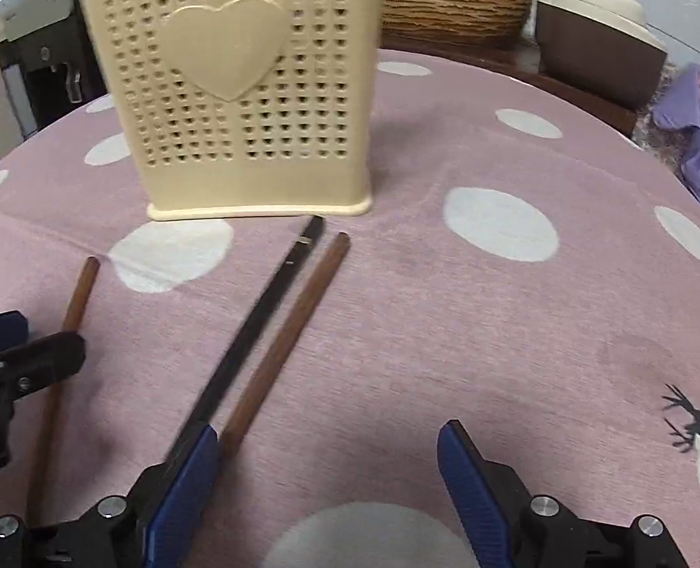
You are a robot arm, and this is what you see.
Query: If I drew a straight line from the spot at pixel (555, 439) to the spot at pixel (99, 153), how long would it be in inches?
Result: 15.2
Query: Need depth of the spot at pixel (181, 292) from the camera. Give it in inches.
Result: 6.8
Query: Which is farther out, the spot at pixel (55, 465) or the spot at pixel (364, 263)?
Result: spot at pixel (364, 263)
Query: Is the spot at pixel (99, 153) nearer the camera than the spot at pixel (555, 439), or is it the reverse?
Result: spot at pixel (555, 439)
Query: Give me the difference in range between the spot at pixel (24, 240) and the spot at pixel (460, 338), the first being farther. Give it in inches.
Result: 1.9
